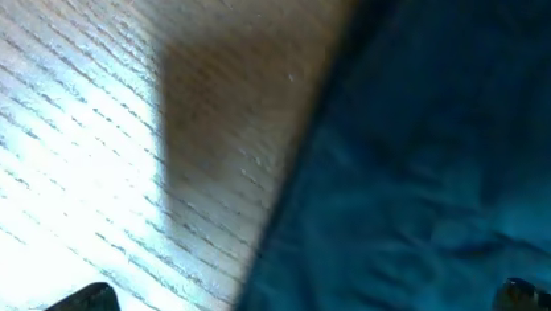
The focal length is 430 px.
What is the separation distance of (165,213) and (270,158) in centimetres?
3.9

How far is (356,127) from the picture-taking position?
0.141 metres

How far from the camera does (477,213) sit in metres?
0.155

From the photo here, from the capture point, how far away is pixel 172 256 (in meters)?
0.148

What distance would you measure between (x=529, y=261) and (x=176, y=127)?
144mm

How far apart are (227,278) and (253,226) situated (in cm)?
2.1

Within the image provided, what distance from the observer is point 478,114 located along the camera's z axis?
0.478 feet

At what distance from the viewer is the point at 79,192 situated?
13.9cm

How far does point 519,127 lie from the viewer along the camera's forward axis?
14.9 cm

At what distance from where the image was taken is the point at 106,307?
0.094 meters

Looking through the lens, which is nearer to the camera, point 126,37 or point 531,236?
point 126,37

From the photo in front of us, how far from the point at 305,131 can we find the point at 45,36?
0.081 m

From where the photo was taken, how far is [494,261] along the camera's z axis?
0.531 feet

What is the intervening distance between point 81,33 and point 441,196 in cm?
12.9

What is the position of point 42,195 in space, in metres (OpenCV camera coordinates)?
(-0.072, 0.012, 0.138)

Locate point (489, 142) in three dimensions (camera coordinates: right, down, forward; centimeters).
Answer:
(7.7, -0.5, 14.9)

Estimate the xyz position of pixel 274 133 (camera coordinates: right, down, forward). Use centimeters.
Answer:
(0.0, -0.7, 13.9)

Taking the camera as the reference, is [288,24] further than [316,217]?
No

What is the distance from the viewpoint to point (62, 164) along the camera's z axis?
0.136 meters

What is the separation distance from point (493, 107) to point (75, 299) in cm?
13.7

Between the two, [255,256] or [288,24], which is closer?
[288,24]
